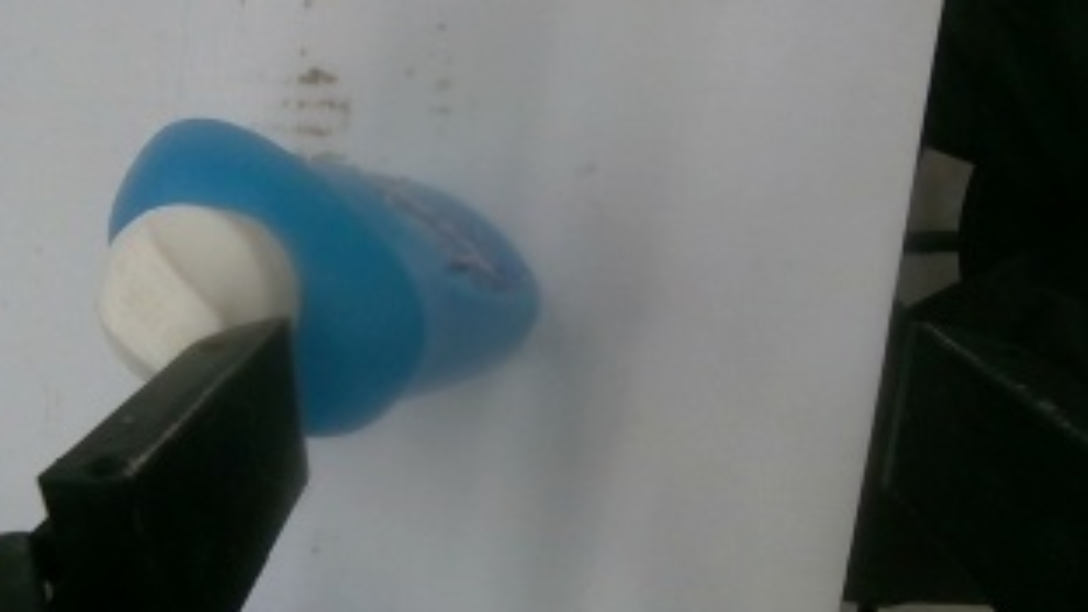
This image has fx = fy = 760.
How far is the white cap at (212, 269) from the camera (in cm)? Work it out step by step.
Actual span ≈ 3.1 cm
Edge pixels: (98, 311), (279, 245)
Apparent span = √((279 − 98)² + (311 − 245)²) = 193 px
Depth = focal length × actual span ÷ apparent span = 760 × 3.1 ÷ 193 = 12.2 cm
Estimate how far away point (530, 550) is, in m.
0.319
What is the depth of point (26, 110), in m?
0.339
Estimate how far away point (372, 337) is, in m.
0.149
